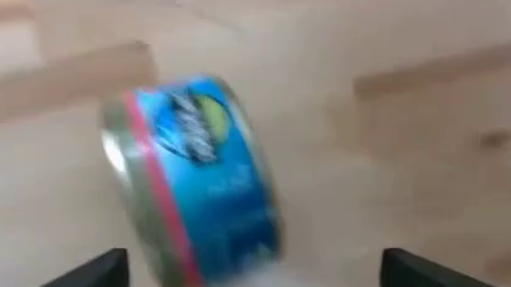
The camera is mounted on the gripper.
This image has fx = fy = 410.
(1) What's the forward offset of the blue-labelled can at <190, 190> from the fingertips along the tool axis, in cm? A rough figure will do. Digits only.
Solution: 2
